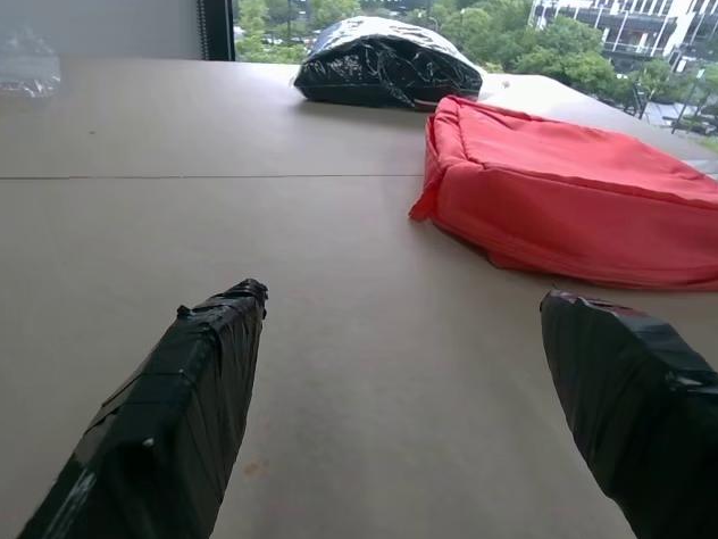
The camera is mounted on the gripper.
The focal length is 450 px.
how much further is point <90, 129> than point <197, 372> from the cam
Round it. 0.30 m.
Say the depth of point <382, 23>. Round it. 0.47 m.
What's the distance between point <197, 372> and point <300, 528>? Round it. 0.07 m.
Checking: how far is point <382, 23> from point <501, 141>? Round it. 0.26 m.
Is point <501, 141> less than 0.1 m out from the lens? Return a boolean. False
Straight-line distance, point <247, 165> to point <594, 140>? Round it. 0.25 m.
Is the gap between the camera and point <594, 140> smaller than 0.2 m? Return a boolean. False
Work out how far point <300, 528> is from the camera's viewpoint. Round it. 0.11 m.
